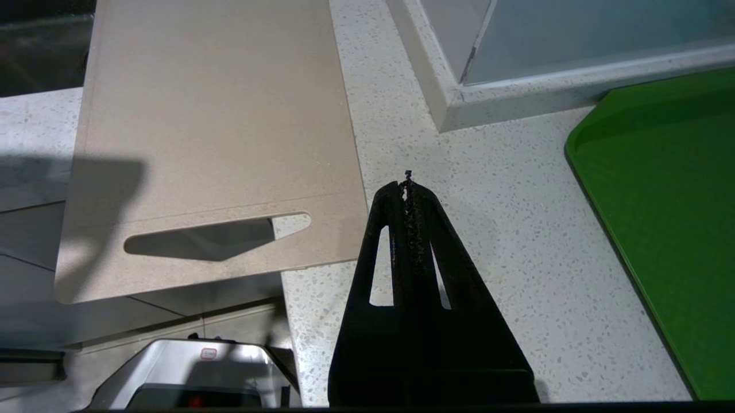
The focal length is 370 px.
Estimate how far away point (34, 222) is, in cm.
35.4
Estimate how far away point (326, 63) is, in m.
0.36
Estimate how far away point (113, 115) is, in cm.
33.8
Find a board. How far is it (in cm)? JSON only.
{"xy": [212, 126], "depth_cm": 33.3}
